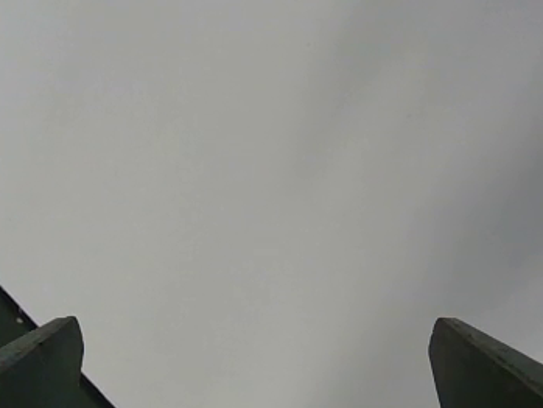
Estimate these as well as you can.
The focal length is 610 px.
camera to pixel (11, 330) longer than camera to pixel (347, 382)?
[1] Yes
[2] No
[1]
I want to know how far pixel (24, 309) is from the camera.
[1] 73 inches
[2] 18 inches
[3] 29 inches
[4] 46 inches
[2]
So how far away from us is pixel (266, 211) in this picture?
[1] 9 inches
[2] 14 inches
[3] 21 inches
[2]
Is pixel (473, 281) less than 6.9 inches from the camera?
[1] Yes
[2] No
[2]
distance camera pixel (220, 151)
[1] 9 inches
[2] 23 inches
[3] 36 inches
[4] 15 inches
[4]
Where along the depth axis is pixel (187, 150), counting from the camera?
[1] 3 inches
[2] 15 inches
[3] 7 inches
[2]
